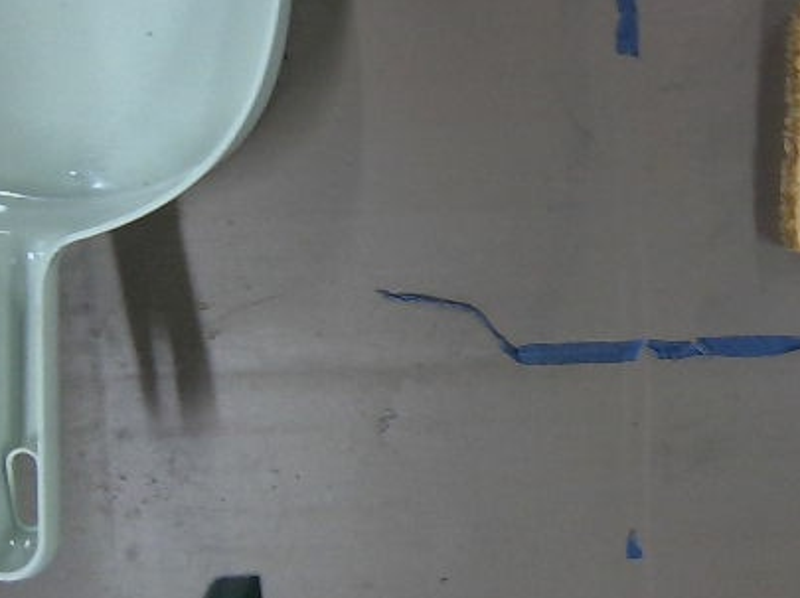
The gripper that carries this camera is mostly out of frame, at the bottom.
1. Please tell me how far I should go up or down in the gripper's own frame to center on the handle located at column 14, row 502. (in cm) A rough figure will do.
For the arm to point straight at the handle located at column 14, row 502, its up/down shift in the gripper's own frame is 6 centimeters down.
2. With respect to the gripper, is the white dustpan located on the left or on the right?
Compared with the jaws, the white dustpan is off to the left.
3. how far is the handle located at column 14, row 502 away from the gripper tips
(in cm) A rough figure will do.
Measured at the fingertips, my distance to the handle is 28 centimeters.
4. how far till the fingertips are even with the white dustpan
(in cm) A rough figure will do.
Only counting the approach direction, the white dustpan is forward of the fingertip plane by 27 centimeters.
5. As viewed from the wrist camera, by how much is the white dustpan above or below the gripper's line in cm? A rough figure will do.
In tool coordinates, the vertical delta from the gripper's pointing axis to the white dustpan is 14 centimeters up.
